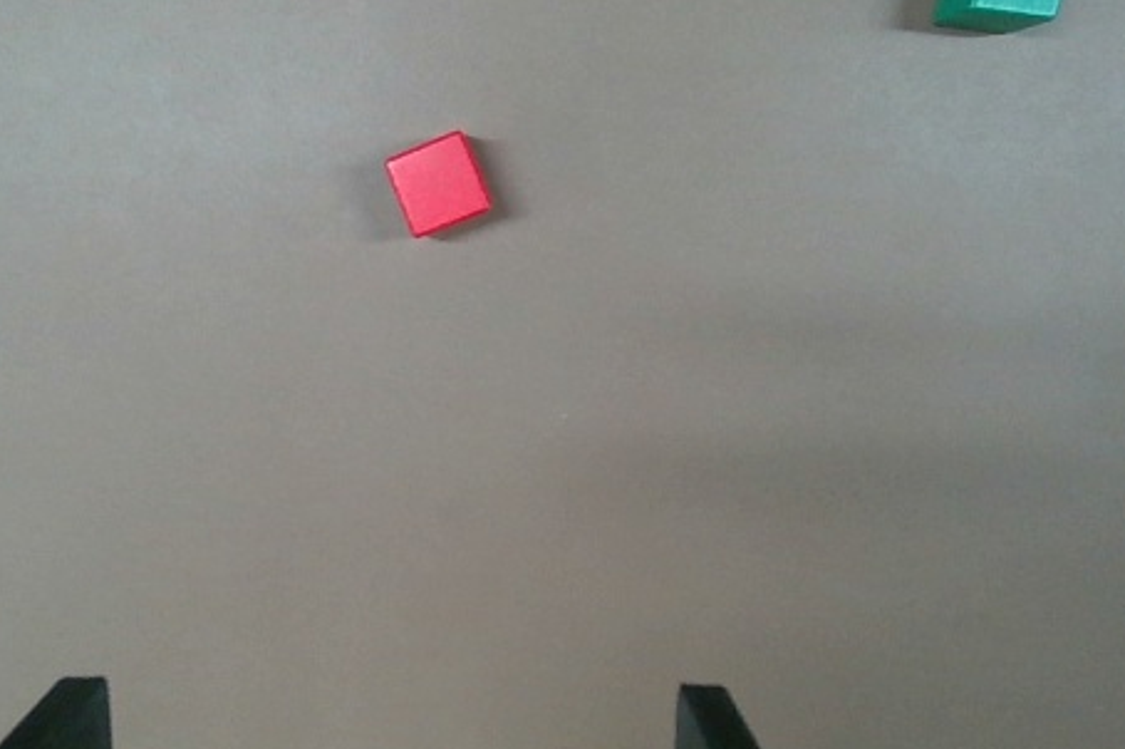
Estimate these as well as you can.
- Could you tell me the width of the red block? Use centimeters. A rough figure will do. Leave out the unit.
= 5
- Quick one: depth of the red block? Use centimeters. A rough figure will do. Leave out the unit.
= 56
